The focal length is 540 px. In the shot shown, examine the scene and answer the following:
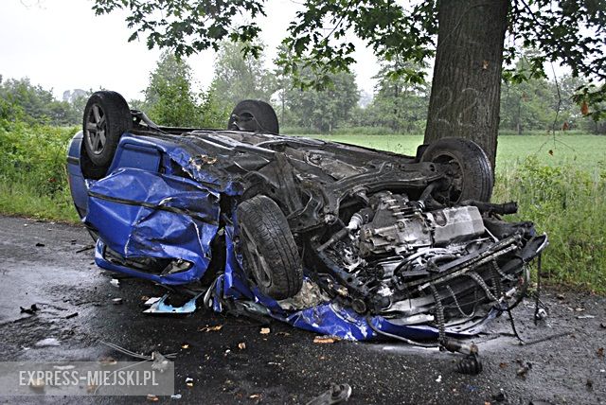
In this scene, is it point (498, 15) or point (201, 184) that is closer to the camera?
point (201, 184)

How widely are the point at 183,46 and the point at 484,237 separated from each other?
5586mm

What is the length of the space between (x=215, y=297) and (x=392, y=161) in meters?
2.00

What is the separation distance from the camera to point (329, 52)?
8.09 metres

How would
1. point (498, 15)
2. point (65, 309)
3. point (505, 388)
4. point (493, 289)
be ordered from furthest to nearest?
1. point (498, 15)
2. point (65, 309)
3. point (493, 289)
4. point (505, 388)

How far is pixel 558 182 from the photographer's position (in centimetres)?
783

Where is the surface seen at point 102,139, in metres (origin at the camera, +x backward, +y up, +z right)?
(-5.19, 0.60, -1.91)

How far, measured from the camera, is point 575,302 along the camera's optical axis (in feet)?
15.9

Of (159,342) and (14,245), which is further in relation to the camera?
(14,245)

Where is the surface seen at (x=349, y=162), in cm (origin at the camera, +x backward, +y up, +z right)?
(-484, 36, 42)

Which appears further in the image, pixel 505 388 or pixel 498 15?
pixel 498 15

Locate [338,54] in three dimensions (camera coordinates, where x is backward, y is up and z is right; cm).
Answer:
(-814, 222, 53)

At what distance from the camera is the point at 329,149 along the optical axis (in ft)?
17.0

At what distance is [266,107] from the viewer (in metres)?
6.83

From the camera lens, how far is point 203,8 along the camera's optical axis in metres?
7.40

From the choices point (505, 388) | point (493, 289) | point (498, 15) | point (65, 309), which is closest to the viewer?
point (505, 388)

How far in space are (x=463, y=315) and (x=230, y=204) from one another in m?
1.87

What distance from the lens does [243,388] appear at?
10.3 ft

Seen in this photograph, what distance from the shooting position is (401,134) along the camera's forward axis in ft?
85.0

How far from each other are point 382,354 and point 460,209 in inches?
50.2

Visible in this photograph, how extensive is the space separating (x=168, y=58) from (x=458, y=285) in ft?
112

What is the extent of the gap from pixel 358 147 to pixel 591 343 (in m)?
2.80

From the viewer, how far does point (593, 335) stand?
4.05 meters
